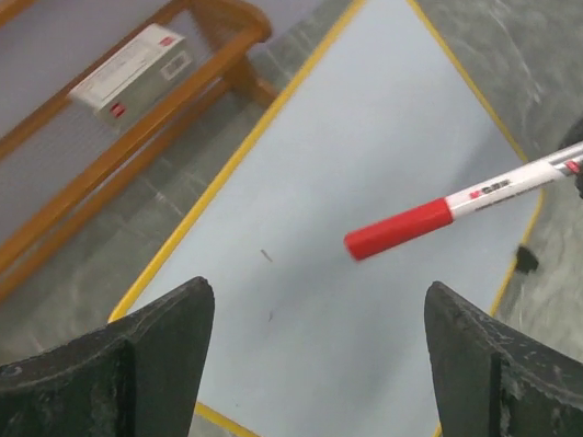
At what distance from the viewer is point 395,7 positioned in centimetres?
37.5

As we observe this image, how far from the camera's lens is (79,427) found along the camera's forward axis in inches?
2.94

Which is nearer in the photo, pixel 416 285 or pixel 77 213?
pixel 416 285

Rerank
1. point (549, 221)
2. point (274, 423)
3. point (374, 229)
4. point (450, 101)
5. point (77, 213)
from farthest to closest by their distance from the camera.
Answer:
1. point (77, 213)
2. point (549, 221)
3. point (450, 101)
4. point (274, 423)
5. point (374, 229)

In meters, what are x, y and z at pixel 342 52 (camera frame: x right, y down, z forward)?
(0.038, -0.122, 0.349)

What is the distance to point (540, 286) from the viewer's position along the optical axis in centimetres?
45.6

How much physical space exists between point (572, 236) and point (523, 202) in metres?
0.07

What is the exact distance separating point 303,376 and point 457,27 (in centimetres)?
58.2

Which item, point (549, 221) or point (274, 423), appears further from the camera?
point (549, 221)

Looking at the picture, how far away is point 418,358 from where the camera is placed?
37.9 cm

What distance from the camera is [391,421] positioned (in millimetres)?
362

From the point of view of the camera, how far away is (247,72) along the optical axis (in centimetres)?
64.7

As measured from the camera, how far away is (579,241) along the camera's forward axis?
46.9cm

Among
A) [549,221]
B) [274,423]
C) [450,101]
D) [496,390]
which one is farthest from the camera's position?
[549,221]

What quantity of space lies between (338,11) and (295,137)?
0.52 m

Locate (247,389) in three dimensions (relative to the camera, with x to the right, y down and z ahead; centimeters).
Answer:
(-2.8, 11.0, 30.5)

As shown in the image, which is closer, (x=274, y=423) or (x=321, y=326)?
(x=274, y=423)

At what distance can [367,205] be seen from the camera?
1.170 feet

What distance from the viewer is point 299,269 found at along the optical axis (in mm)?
326

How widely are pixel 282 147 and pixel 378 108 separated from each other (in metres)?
0.09

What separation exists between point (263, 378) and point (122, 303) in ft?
0.34

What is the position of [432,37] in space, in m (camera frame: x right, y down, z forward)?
(0.120, -0.154, 0.396)

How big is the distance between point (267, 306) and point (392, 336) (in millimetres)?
115
